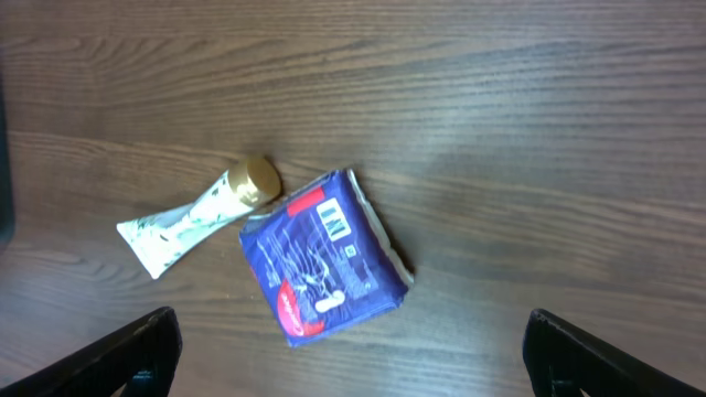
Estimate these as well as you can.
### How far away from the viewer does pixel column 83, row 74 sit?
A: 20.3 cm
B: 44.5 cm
B: 44.5 cm

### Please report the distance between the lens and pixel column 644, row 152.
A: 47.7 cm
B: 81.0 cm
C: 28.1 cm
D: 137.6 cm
C: 28.1 cm

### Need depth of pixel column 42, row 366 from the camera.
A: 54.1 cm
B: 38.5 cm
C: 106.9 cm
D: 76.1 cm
A: 54.1 cm

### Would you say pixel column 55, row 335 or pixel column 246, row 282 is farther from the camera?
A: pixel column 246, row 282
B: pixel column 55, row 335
B: pixel column 55, row 335

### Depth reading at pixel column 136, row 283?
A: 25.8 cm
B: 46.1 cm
B: 46.1 cm

